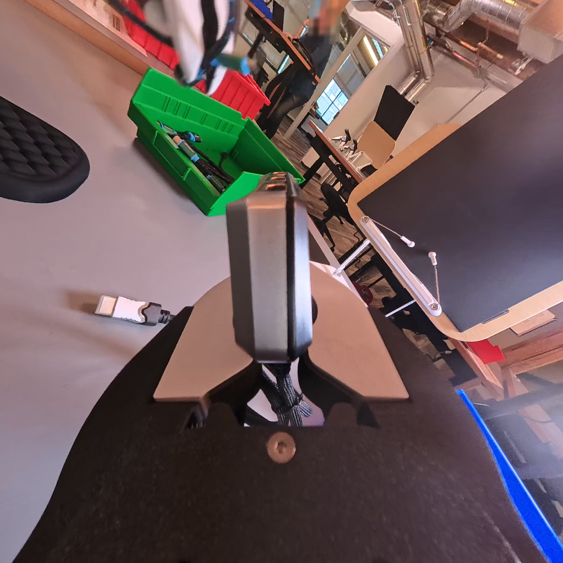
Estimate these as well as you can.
**ok so the surface at (541, 64) and the surface at (48, 324), which one is further away from the camera in this shot
Tell me briefly.**
The surface at (541, 64) is the more distant one.

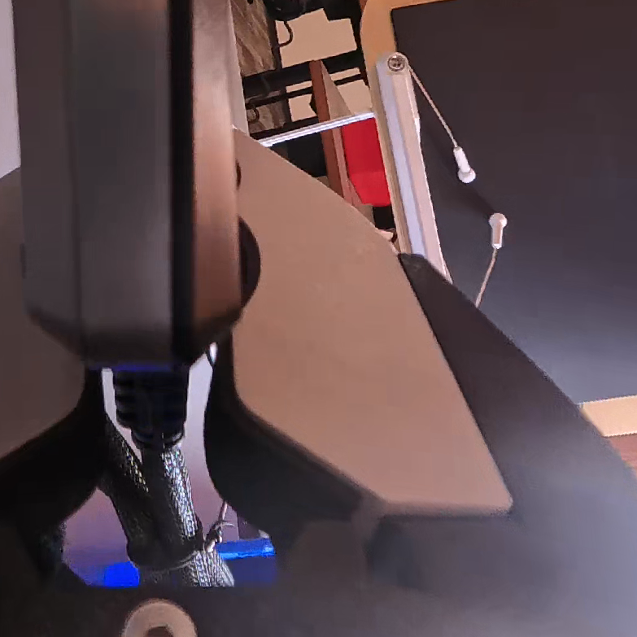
**ok so the surface at (595, 37) and the surface at (281, 497), which one is further away from the camera in this shot
Tell me briefly.**
The surface at (595, 37) is the more distant one.

